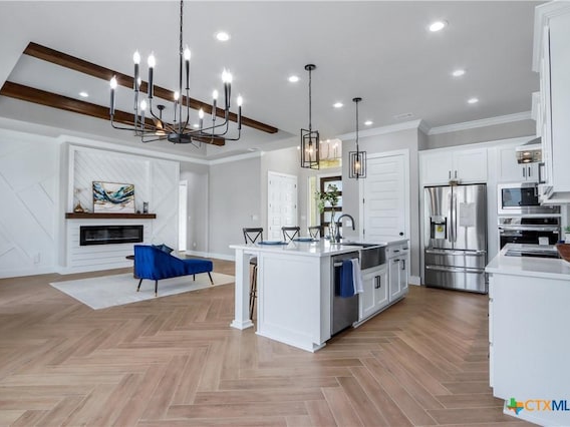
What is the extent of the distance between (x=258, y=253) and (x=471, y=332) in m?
2.29

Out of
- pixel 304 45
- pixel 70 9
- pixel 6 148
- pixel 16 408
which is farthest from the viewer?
pixel 6 148

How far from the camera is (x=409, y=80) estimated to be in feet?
13.4

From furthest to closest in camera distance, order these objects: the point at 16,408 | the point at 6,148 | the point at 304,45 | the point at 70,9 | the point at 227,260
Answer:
1. the point at 227,260
2. the point at 6,148
3. the point at 304,45
4. the point at 70,9
5. the point at 16,408

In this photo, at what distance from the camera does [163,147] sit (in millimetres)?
7672

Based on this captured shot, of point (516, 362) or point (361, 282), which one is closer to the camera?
point (516, 362)

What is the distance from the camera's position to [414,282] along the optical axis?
574 centimetres

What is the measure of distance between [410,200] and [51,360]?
535 centimetres

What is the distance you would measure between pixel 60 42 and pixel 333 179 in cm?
725

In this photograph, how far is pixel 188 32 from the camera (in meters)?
2.89

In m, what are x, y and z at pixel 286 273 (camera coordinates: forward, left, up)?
(3.02, -0.01, -0.55)

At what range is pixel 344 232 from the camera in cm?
673

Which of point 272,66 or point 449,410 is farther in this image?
point 272,66

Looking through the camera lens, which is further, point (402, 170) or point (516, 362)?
point (402, 170)

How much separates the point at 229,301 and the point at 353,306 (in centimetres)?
185

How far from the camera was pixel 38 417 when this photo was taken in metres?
1.83

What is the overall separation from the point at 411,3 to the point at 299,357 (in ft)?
9.72

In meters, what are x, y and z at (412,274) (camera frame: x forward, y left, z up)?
(5.82, -2.23, -1.06)

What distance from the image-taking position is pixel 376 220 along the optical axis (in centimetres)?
610

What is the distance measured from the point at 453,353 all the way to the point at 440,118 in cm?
405

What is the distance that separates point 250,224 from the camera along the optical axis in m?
8.15

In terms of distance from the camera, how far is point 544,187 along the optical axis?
249cm

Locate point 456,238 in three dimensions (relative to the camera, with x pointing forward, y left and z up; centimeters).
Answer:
(524, -268, -39)
